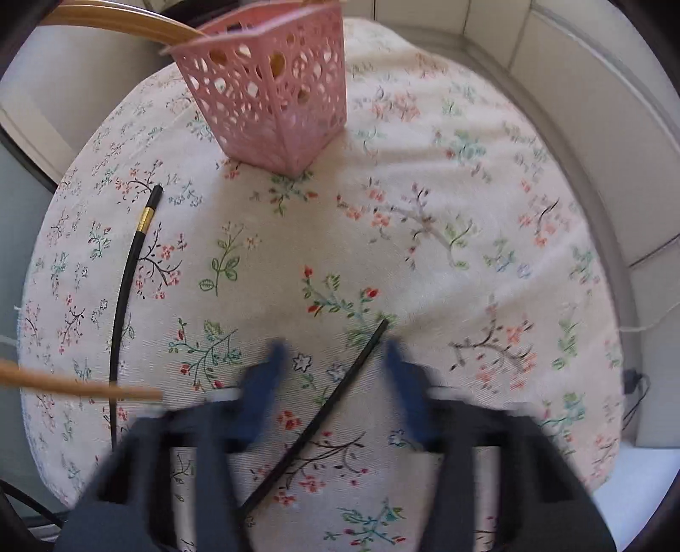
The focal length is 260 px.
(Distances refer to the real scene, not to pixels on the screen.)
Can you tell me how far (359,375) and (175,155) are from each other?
219mm

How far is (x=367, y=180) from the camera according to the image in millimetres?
150

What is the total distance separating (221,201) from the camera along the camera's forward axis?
0.152m

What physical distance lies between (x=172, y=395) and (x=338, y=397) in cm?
9.2

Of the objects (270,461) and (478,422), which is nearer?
(478,422)

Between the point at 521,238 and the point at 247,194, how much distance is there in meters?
0.177

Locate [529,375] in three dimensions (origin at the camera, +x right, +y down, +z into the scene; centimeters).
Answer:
(10.8, 5.3, 10.9)

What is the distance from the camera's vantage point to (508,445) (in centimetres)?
5.3

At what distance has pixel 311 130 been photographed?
138 millimetres

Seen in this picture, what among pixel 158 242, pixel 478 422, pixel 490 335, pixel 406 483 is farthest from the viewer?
pixel 158 242

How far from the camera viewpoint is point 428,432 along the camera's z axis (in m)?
0.065

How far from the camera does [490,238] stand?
13.5 centimetres

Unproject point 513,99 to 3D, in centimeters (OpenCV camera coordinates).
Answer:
(20.2, -20.5, 19.0)

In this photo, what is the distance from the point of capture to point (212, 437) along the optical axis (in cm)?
5.9

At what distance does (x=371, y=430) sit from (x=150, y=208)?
200 mm

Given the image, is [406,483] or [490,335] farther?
[490,335]

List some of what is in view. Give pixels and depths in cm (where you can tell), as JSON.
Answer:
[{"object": "black chopstick", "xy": [323, 408], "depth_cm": 11.1}, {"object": "held wooden chopstick", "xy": [81, 384]}, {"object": "pink basket", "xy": [276, 94], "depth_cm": 9.5}]

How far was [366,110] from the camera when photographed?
17.5cm
